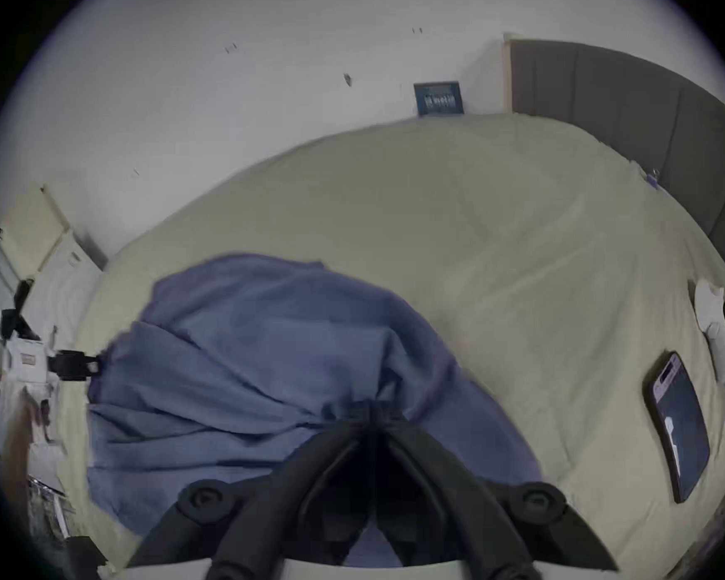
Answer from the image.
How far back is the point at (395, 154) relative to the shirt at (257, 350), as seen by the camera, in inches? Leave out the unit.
8.7
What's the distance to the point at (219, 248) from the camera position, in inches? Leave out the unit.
13.4
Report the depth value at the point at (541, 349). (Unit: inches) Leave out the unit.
5.4
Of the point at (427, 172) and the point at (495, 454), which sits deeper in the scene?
point at (427, 172)
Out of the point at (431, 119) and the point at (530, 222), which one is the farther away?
point at (431, 119)
